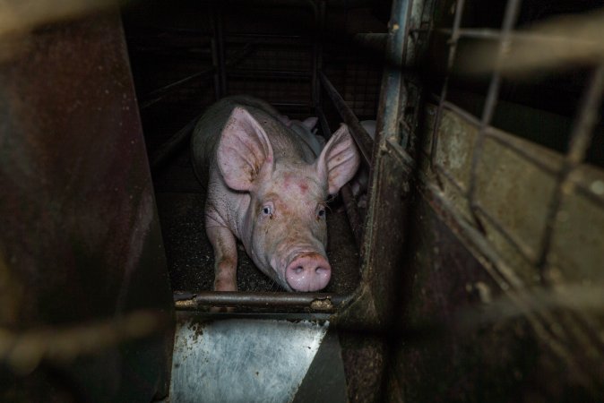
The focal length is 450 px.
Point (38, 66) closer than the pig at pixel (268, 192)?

Yes.

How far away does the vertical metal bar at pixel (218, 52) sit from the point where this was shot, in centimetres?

263.7

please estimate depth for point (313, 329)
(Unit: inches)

36.9

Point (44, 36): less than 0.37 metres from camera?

No.

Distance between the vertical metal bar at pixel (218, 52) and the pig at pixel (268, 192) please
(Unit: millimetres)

1579

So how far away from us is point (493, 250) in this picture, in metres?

0.560

